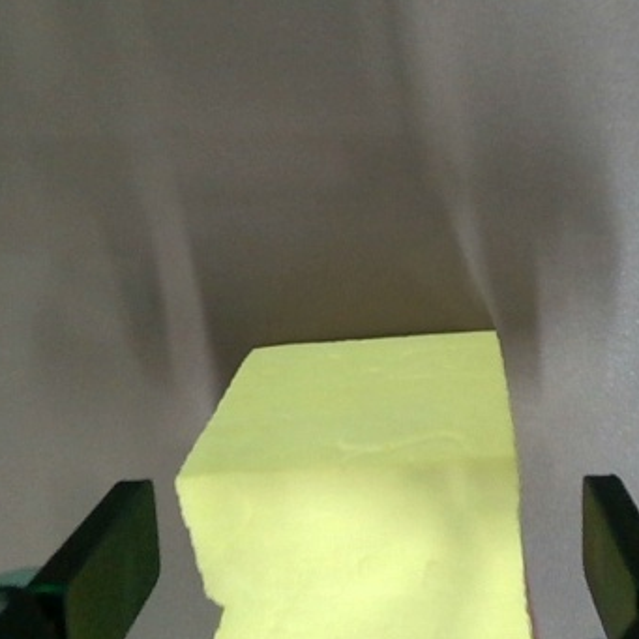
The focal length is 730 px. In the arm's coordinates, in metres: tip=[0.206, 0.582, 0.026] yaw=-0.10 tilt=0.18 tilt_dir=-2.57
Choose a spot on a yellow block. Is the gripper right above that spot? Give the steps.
Yellow block: pixel (349, 476)
Spot straight below the gripper: (370, 486)
Gap right in the picture ~ 0.004 m
Gap up in the picture ~ 0.023 m
Picture right, in the arm's axes = (cos(yaw), sin(yaw)) = (cos(-0.10), sin(-0.10)) = (0.995, -0.100)
Picture up, in the arm's axes = (-sin(yaw), cos(yaw)) = (0.100, 0.995)
Move = gap right * picture right + gap up * picture up = 0.004 * (0.995, -0.100) + 0.023 * (0.100, 0.995) = (0.006, 0.022) m
Target = tip + move = (0.206, 0.582) + (0.006, 0.022) = (0.212, 0.604) m
Distance to move = sqrt(0.006**2 + 0.022**2) = 0.023 m
Lined up (within 0.02 m)? 0.023 >= 0.02, so no
